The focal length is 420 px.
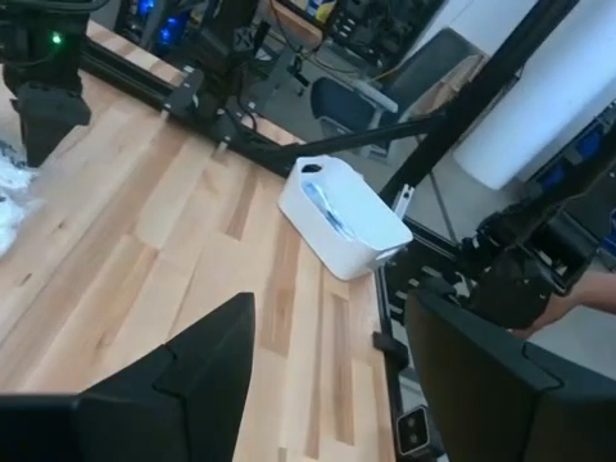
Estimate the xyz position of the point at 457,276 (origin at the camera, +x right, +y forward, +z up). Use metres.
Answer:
(0.312, 0.874, -0.095)

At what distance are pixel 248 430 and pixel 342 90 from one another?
2.279m

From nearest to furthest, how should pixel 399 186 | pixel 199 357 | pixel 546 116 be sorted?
pixel 199 357 → pixel 399 186 → pixel 546 116

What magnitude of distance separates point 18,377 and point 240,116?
54.1 centimetres

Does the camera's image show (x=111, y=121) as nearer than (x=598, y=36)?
Yes

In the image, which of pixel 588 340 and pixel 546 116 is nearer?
pixel 588 340

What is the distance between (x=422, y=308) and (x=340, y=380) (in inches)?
17.15

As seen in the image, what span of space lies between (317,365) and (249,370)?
42.0 centimetres

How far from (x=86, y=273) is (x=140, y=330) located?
0.265ft

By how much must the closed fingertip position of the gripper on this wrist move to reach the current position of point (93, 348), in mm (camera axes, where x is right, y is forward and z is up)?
(-200, 254, -85)

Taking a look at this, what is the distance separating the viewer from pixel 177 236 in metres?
0.517

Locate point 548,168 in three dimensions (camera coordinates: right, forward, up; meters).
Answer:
(2.551, 4.453, 0.660)

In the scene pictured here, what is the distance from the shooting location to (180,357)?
68mm

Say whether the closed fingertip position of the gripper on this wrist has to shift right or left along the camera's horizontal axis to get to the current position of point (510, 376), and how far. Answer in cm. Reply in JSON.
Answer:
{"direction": "right", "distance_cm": 2.3}

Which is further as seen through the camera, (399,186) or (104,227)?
(399,186)

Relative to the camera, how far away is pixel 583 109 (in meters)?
3.987

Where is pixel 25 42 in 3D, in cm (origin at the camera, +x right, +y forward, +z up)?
(-26.5, 38.1, 17.6)

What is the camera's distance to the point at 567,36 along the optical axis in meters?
3.803

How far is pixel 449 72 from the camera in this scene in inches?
84.51

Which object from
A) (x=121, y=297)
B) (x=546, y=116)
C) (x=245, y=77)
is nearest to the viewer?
(x=121, y=297)

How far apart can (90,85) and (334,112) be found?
1.661m

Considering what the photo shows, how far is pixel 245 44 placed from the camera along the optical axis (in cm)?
63.6

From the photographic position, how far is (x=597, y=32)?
11.998ft

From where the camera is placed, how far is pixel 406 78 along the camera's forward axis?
88.04 inches

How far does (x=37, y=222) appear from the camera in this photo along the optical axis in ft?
1.382

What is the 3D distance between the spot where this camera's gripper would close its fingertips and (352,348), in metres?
0.463

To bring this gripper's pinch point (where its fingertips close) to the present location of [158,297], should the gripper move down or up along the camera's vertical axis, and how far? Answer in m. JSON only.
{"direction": "down", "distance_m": 0.050}
